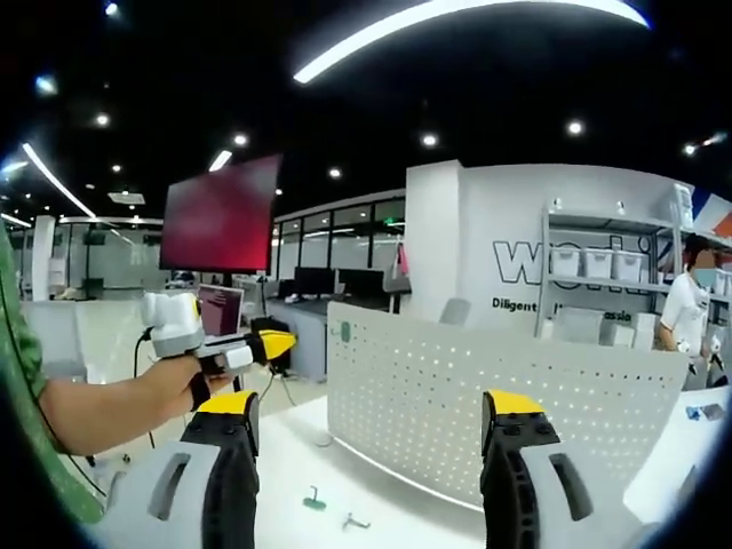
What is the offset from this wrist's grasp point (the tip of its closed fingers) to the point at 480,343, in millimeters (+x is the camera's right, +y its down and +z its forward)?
(149, 32, 189)

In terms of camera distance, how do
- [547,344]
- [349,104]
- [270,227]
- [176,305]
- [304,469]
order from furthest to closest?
[349,104], [270,227], [304,469], [547,344], [176,305]

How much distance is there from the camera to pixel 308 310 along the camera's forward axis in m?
2.475

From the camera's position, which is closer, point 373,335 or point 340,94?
point 373,335

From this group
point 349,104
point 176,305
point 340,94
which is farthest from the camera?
point 349,104

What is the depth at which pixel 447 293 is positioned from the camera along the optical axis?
2.544m

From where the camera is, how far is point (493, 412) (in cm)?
7.8

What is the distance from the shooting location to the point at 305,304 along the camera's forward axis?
109.53 inches

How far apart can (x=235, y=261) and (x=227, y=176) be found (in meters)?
0.290

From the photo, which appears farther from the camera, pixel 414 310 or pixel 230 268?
pixel 414 310

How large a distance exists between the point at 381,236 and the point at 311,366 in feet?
8.199

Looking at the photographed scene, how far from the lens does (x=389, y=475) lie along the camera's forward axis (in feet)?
1.357

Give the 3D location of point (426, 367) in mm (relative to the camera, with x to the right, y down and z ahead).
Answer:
(93, 140, 376)

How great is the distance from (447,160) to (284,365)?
305.2cm

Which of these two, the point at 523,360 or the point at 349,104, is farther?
the point at 349,104

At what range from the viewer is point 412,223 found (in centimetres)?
282.9

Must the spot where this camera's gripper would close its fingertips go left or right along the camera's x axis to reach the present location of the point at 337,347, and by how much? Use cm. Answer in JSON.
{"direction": "left", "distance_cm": 8.2}

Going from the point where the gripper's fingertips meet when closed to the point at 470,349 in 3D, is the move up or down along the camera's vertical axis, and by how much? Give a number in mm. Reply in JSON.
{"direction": "down", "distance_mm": 43}

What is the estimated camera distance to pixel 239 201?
61.6 cm

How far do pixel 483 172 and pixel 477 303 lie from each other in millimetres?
1596

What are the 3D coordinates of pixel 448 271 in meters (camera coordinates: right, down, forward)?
(0.858, -0.125, 2.539)

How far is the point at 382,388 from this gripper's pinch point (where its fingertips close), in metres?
0.342

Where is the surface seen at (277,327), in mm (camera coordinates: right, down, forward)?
(-1042, 501, 2550)

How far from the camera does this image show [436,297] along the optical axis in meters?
2.626

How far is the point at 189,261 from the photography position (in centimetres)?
66.9

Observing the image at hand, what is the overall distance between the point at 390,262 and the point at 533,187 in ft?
8.180

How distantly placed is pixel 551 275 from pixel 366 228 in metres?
3.244
